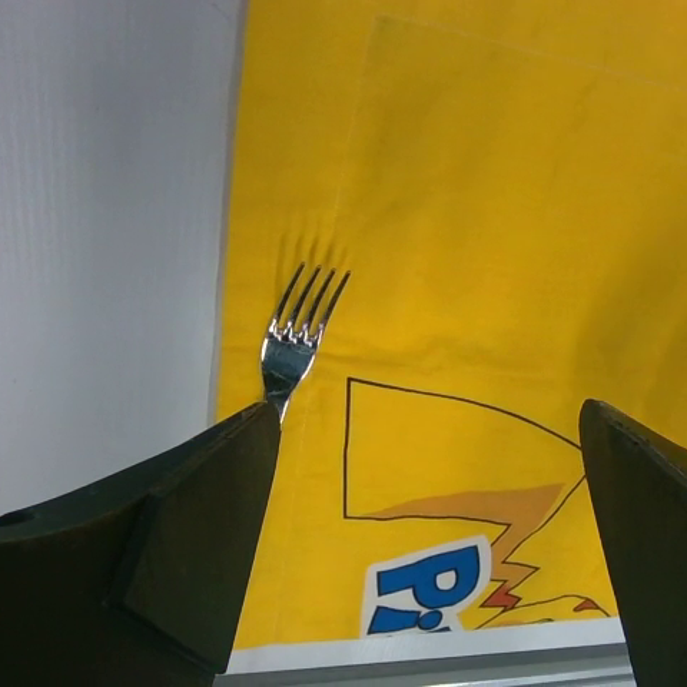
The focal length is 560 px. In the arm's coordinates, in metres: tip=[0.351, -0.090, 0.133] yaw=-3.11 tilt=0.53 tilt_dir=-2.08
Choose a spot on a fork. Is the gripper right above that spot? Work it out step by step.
Fork: pixel (291, 344)
Where the gripper would land: (357, 285)
Offset right in the picture ~ -0.032 m
Offset up in the picture ~ -0.025 m
Picture right, in the arm's axes = (cos(yaw), sin(yaw)) = (cos(-3.11), sin(-3.11)) = (-1.000, -0.032)
Picture up, in the arm's axes = (-sin(yaw), cos(yaw)) = (0.032, -1.000)
Move = offset right * picture right + offset up * picture up = -0.032 * (-1.000, -0.032) + (-0.025) * (0.032, -1.000) = (0.031, 0.026) m
Target = tip + move = (0.351, -0.090) + (0.031, 0.026) = (0.382, -0.064) m
Length of the move = sqrt(0.031**2 + 0.026**2) = 0.040 m
Lined up (within 0.02 m)? 0.040 >= 0.02, so no
